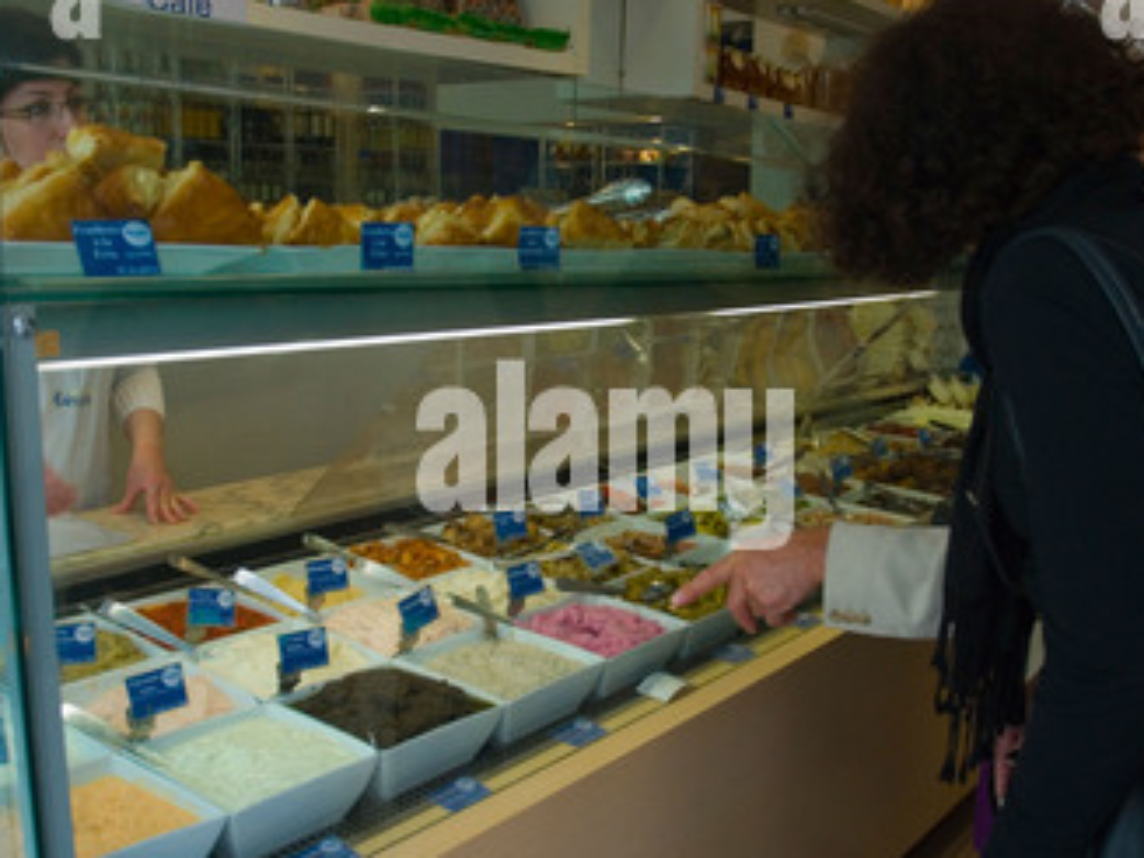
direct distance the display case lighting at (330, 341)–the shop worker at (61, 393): 0.39 metres
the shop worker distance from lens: 2.43 metres
